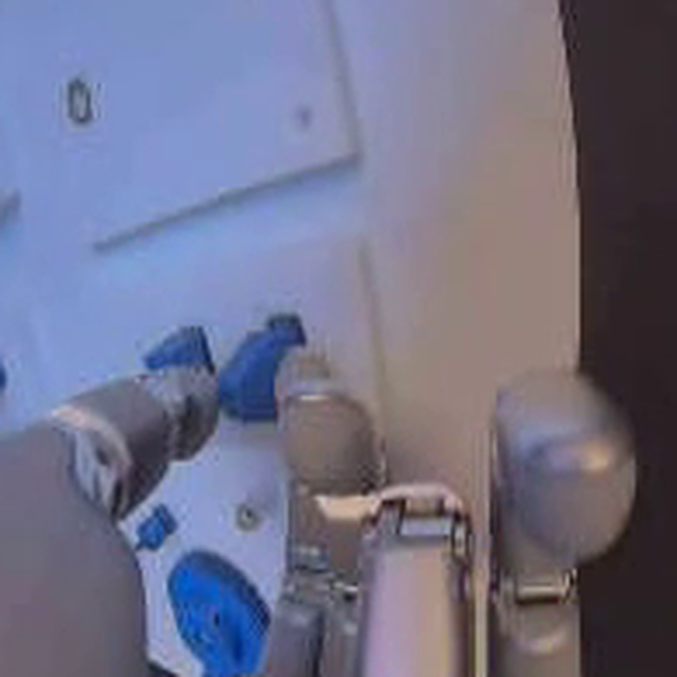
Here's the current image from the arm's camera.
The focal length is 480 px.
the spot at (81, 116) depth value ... 14.1 cm
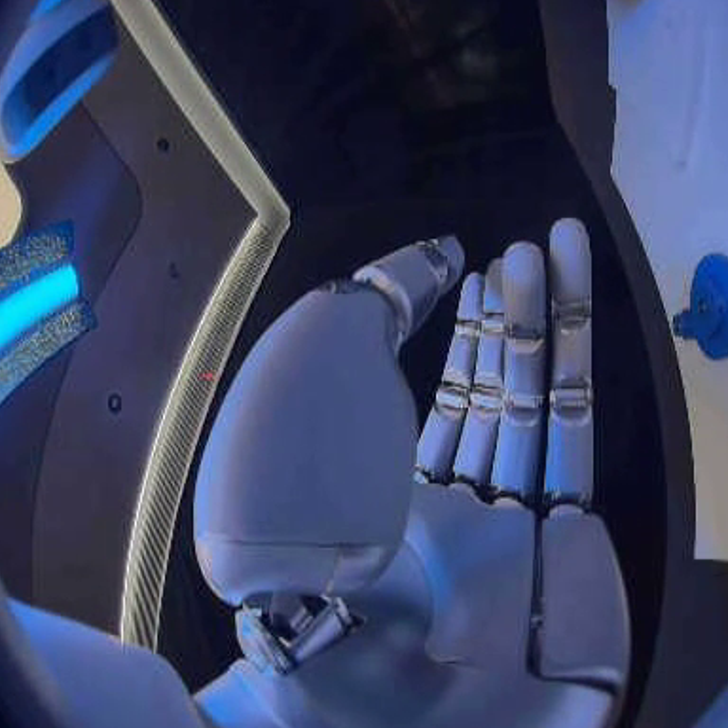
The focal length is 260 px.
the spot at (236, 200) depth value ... 155.2 cm
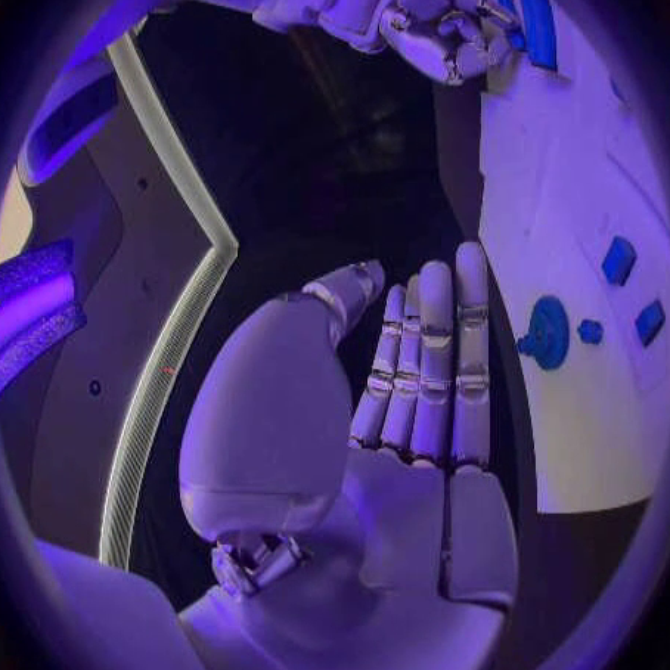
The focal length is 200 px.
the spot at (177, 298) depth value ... 129.0 cm
